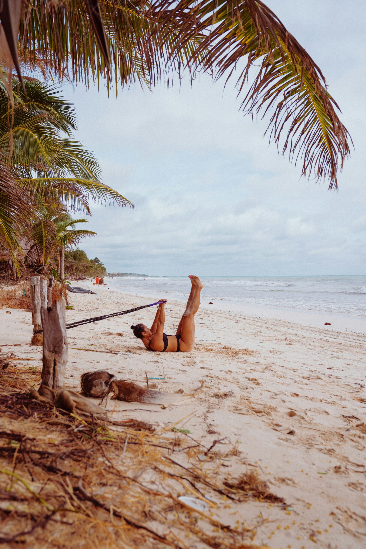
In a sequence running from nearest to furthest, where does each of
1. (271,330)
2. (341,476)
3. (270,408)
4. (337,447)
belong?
1. (341,476)
2. (337,447)
3. (270,408)
4. (271,330)

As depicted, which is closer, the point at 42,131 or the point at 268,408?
the point at 268,408

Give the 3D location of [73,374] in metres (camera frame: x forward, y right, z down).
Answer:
(3.24, -1.22, 1.11)

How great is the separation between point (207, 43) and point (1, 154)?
12.1ft

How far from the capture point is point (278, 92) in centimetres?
228

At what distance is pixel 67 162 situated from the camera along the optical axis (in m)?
6.21

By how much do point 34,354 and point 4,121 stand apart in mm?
4234

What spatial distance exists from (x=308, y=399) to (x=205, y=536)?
7.36ft

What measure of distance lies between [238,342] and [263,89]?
4.98m

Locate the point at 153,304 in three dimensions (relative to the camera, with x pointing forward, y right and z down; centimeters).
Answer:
(423, -43, 44)

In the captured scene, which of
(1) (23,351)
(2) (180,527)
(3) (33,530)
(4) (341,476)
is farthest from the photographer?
(1) (23,351)

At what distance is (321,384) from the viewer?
12.2 feet

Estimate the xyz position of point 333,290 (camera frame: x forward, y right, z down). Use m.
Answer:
(25.45, 13.10, 1.38)

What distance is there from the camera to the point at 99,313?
9406 mm

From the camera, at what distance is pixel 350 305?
15.0m

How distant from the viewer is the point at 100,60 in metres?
2.78

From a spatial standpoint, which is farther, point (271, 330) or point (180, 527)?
point (271, 330)

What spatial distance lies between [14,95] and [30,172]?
2407mm

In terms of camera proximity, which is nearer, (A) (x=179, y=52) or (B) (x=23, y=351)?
(A) (x=179, y=52)

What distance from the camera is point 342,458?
2.05 m

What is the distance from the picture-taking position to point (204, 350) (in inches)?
203

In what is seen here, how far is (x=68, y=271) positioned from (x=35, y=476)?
3474cm

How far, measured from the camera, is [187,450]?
1.92m
